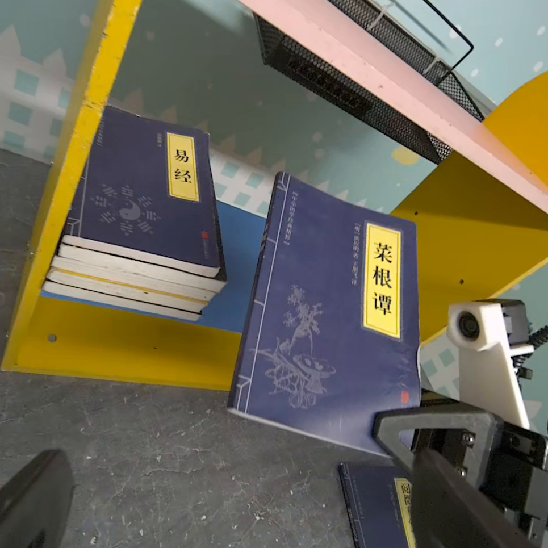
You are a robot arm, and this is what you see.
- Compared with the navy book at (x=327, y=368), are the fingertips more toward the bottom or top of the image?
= Bottom
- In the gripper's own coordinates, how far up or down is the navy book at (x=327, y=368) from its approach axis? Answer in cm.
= down by 9.1
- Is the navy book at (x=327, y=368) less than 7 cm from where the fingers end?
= No
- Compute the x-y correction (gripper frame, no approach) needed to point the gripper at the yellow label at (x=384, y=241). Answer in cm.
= right by 12.8 and down by 4.6
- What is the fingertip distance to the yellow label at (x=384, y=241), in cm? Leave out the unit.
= 26.9
